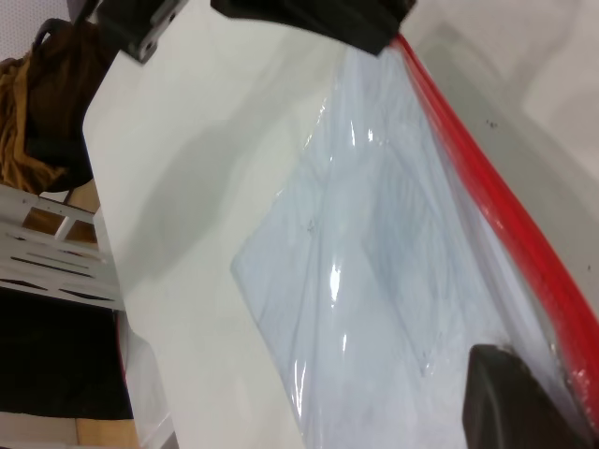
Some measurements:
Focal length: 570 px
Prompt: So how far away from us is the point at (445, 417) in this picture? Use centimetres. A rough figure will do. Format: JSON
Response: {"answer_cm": 25}

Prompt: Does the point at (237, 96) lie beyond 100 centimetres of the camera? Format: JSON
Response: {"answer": false}

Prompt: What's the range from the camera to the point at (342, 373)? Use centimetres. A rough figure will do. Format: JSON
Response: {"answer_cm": 31}

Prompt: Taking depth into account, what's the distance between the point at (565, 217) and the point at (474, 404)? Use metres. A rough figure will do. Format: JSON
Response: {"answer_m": 0.15}

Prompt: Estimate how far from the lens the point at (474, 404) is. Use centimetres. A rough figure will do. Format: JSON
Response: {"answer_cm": 12}

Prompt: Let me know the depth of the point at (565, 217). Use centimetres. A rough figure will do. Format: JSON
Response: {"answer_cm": 25}

